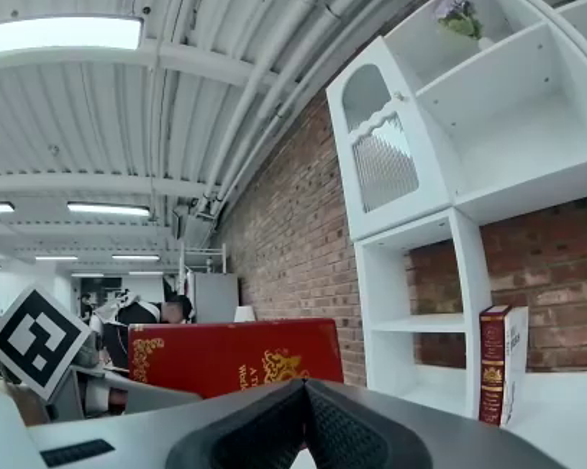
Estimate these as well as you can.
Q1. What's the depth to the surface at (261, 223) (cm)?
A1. 211.3

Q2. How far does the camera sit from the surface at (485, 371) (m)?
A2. 0.304

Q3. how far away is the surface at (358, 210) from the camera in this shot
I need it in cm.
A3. 61.8

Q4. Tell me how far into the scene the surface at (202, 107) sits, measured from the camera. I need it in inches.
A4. 76.9

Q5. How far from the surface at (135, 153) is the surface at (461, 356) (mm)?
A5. 3407

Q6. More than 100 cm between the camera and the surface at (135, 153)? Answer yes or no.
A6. yes

